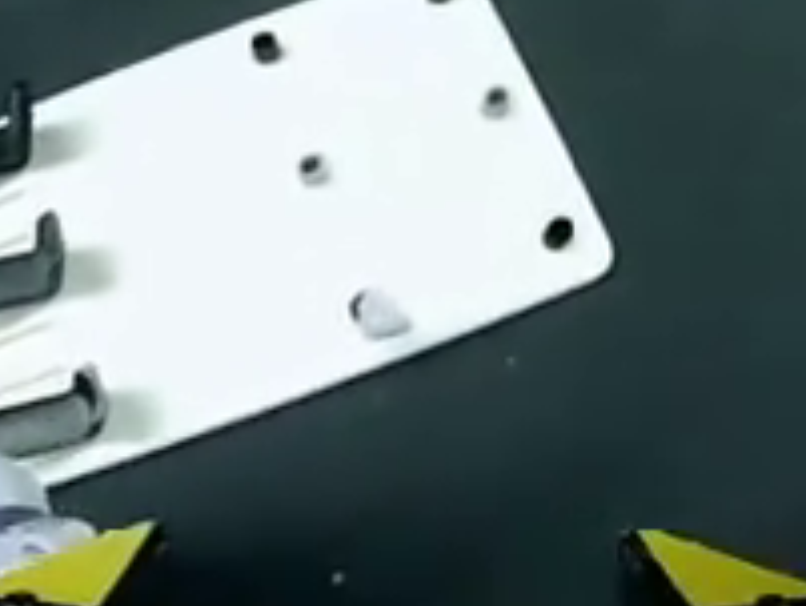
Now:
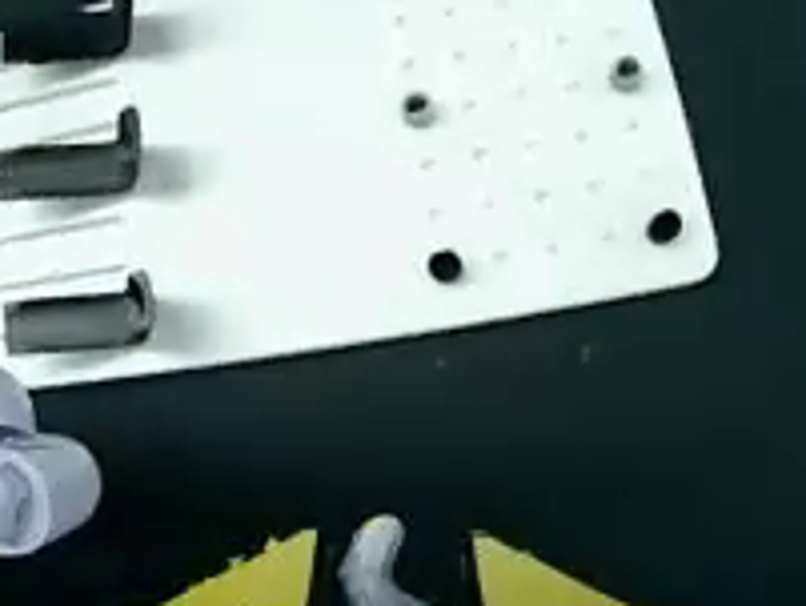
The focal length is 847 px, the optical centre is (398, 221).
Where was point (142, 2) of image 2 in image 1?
[39, 112]
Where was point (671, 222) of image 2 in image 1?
[564, 228]
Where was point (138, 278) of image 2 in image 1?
[86, 374]
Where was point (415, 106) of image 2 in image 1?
[309, 167]
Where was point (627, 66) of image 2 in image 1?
[496, 95]
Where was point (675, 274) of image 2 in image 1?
[576, 275]
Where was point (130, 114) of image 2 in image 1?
[48, 220]
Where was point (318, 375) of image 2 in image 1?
[268, 434]
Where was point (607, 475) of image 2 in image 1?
[557, 471]
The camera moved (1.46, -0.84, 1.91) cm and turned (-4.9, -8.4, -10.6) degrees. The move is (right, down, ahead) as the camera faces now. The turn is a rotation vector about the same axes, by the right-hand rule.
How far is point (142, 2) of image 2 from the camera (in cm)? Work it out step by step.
In image 1: (39, 112)
Lens distortion: too large to triangulate
Estimated depth ≈ 34.1 cm
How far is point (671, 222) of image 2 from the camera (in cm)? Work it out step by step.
In image 1: (564, 228)
Lens distortion: too large to triangulate
Estimated depth ≈ 29.4 cm
